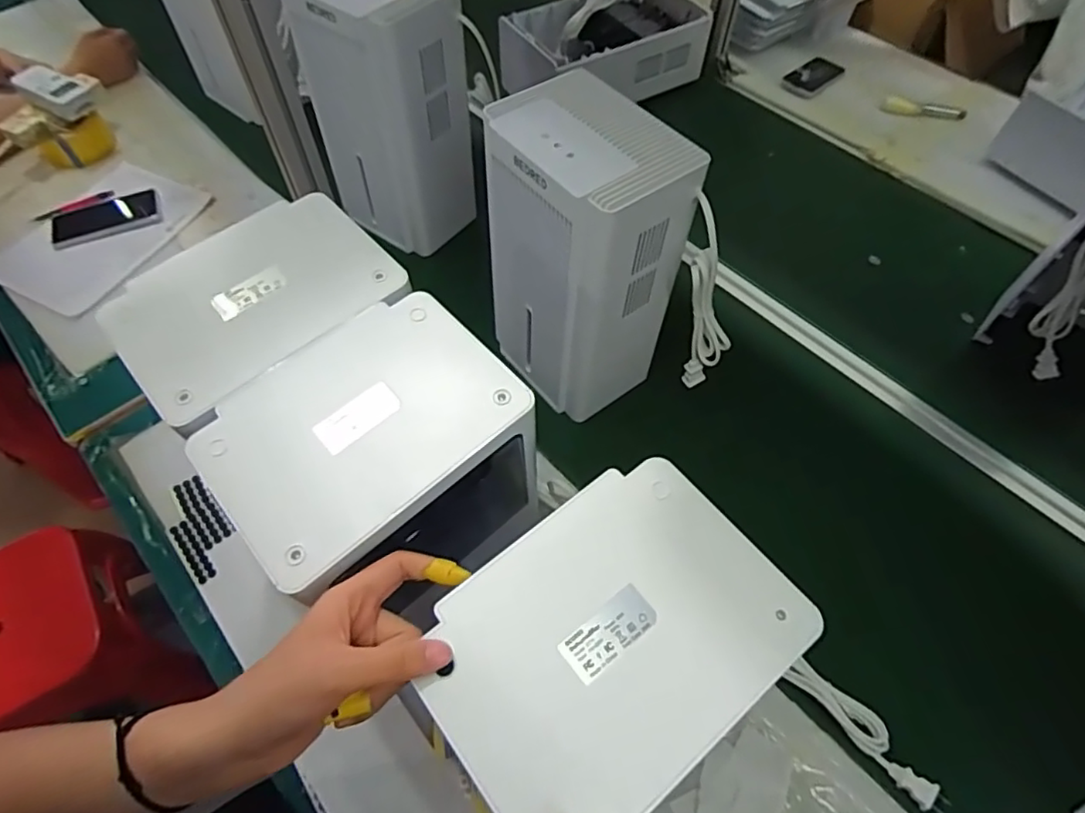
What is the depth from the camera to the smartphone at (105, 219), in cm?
97.7
